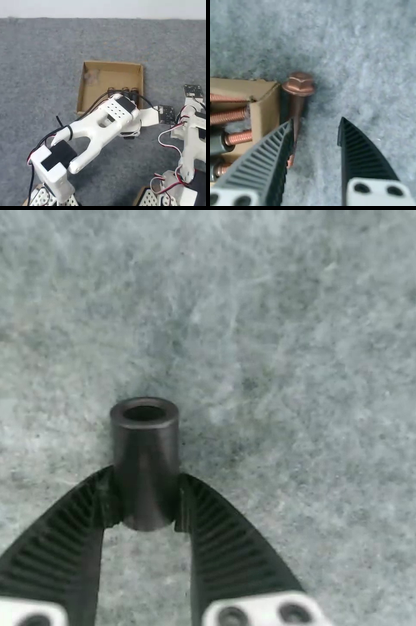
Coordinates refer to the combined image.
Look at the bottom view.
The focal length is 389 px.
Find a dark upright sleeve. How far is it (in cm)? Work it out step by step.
Position in the image: (144, 457)
Edges: (144, 397), (146, 531)
Size in the image = sqrt((146 - 144)^2 + (531 - 397)^2) = 134 px
Actual size: about 3.9 cm
Depth = focal length * actual size / size in the image = 389 * 3.9 / 134 = 11.3 cm
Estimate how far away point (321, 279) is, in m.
0.109
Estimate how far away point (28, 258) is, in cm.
10.7
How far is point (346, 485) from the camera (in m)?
0.126
